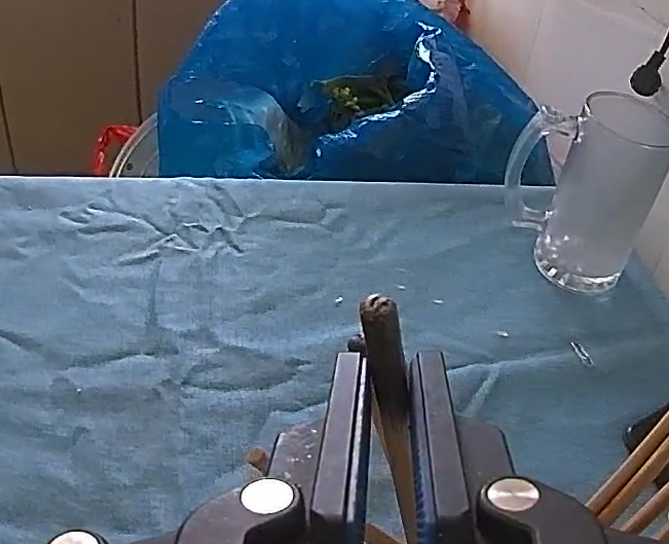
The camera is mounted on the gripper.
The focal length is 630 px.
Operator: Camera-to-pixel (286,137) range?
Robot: ~77.1 centimetres
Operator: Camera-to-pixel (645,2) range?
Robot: ~63.8 centimetres
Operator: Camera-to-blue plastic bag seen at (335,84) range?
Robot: ~80.2 centimetres
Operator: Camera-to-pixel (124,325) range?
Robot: ~42.4 centimetres
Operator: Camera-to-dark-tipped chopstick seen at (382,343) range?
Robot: ~11.7 centimetres
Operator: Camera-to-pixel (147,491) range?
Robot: ~33.8 centimetres
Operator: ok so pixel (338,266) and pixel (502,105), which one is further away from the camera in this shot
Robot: pixel (502,105)
